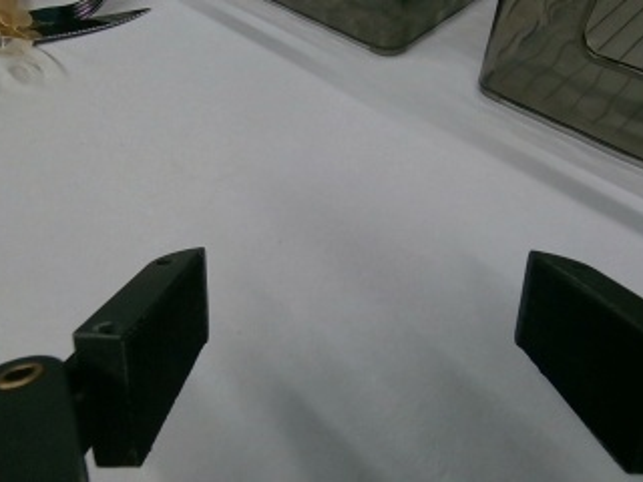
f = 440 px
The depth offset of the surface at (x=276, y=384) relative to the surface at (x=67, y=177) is -5.3 cm.
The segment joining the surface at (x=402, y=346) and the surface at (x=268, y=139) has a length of 10.1 cm.
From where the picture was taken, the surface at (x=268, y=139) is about 18.0 cm away.
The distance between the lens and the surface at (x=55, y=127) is 19.3 cm.
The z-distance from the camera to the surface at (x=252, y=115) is 18.9 cm.
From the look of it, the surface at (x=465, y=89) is 19.1 cm from the camera.
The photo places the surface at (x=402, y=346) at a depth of 12.5 cm.
